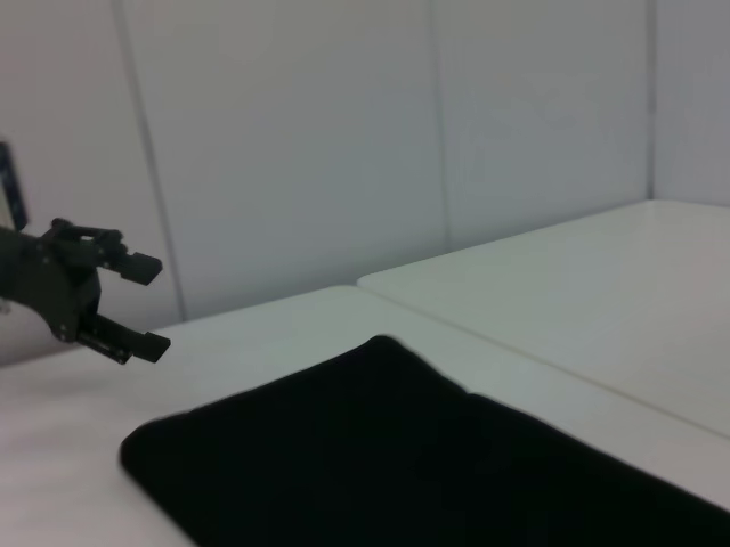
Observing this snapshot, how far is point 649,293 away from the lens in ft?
2.425

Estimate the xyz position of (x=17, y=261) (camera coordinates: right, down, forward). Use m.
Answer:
(-0.257, -0.010, 0.507)

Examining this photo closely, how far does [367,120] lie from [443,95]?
0.118 meters

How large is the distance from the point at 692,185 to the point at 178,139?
0.784 metres

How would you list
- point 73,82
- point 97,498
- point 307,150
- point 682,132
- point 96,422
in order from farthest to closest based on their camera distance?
1. point 682,132
2. point 307,150
3. point 73,82
4. point 96,422
5. point 97,498

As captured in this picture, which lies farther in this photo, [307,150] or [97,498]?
[307,150]

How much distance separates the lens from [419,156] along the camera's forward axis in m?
0.935

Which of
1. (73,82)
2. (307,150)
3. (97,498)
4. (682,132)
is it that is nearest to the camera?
(97,498)

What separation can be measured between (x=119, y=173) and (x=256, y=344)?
245mm

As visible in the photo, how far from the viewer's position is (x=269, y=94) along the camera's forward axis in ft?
2.669

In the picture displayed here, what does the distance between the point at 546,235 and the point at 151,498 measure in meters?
0.735

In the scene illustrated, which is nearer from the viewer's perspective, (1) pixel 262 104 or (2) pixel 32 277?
(2) pixel 32 277

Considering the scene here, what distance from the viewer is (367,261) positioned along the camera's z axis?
0.936m

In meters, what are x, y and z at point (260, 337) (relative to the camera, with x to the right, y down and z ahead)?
(-0.115, 0.065, 0.717)

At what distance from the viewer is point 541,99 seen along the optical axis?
3.310ft

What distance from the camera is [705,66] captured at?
1.019 metres

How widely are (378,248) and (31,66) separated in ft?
1.505

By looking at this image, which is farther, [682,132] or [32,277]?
[682,132]

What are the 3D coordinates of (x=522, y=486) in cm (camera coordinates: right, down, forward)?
(9.2, 12.8, 42.1)

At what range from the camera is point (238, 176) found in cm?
81.9

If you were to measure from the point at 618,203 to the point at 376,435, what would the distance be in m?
0.792

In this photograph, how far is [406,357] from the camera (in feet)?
2.036

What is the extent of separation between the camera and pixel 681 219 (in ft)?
3.395
